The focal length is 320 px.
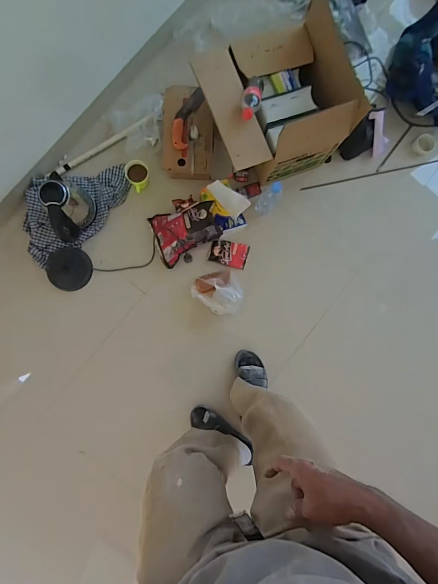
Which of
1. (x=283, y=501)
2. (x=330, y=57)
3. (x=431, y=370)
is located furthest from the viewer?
(x=431, y=370)

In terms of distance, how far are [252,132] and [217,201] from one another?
24.3cm

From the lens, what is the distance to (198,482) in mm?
697

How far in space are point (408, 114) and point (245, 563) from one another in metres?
1.552

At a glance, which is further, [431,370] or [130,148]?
[431,370]

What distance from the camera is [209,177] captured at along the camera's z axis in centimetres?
120.8

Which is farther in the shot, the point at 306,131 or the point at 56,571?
the point at 56,571

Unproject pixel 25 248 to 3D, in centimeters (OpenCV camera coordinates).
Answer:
(-69.3, -15.5, 116.0)

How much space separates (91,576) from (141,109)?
5.799ft

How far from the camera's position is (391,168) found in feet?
4.274

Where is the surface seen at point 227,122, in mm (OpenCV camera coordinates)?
(26, -538, 1032)

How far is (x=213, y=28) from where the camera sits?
1235mm

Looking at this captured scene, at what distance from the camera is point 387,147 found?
4.586ft

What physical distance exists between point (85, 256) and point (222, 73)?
2.537 ft

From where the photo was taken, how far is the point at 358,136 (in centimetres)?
122.6

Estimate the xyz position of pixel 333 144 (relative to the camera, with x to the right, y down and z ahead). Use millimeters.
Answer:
(387, -498, 1094)

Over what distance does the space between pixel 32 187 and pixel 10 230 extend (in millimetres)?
169

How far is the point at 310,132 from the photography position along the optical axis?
39.72 inches

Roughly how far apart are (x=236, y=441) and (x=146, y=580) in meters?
0.601

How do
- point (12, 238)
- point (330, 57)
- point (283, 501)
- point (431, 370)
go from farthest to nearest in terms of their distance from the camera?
1. point (431, 370)
2. point (12, 238)
3. point (330, 57)
4. point (283, 501)

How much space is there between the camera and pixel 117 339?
1229 mm

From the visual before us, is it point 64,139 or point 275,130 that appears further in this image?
point 64,139

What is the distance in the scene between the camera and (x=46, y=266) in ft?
3.889
